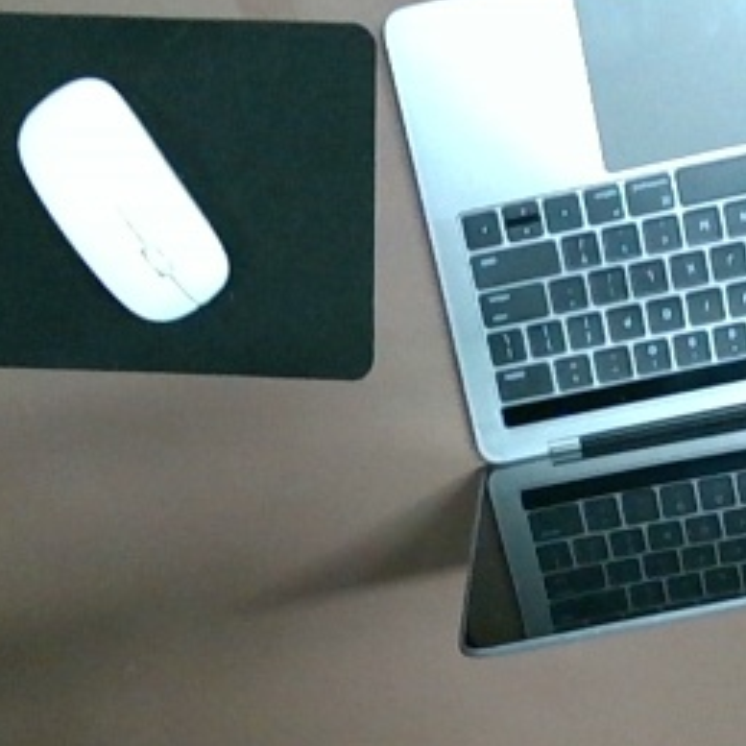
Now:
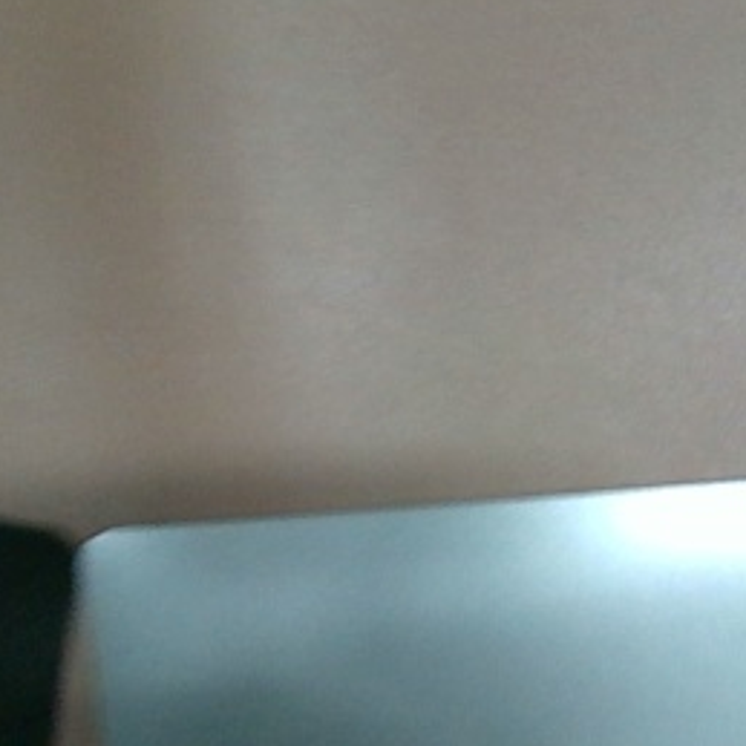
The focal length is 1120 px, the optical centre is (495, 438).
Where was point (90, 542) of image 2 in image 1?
[385, 22]
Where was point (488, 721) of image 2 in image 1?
[656, 108]
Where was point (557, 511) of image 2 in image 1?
out of view
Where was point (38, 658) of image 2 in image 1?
[359, 112]
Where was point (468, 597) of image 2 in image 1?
[634, 26]
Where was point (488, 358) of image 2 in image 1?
out of view
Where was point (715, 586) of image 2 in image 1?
out of view
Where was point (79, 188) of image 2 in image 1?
out of view
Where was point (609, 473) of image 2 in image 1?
out of view
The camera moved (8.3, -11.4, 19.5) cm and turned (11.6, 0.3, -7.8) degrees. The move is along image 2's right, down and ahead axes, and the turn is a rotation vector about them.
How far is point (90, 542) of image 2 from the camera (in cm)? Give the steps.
Same point in image 1: (385, 22)
Lens distortion: small
Without the rotation = (385, 22) rotated by (-11.6, -0.3, 7.8) degrees = (425, 254)
Disparity in x = 425 - 90 = 335 px
Pixels from centre = 425 - 495 = -70 px
Depth = (focal length * move right - pixels from centre * move ahead) / disparity = (1120 * 8.3 - (-70) * 19.5) / 335 = (9296 - (-1365)) / 335 = 10661 / 335 = 31.8 cm
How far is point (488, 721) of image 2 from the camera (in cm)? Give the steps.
Same point in image 1: (656, 108)
Lens distortion: small
Without the rotation = (656, 108) rotated by (-11.6, -0.3, 7.8) degrees = (671, 366)
Disparity in y = 366 - 721 = -355 px
Pixels from centre = 366 - 438 = -72 px
Depth = (focal length * move down - pixels from centre * move ahead) / disparity = (1120 * (-11.4) - (-72) * 19.5) / (-355) = (-12768 - (-1404)) / (-355) = -11364 / (-355) = 32.0 cm
